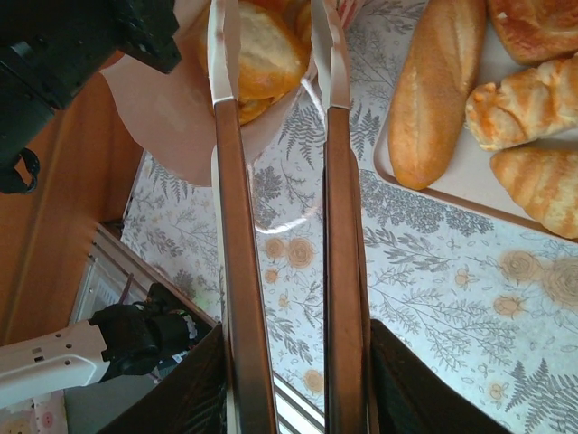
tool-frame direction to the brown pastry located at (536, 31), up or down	up
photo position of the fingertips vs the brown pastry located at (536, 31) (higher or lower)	lower
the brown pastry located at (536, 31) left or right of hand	right
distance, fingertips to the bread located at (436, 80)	30.5 centimetres
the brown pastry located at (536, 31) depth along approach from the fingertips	26.9 centimetres
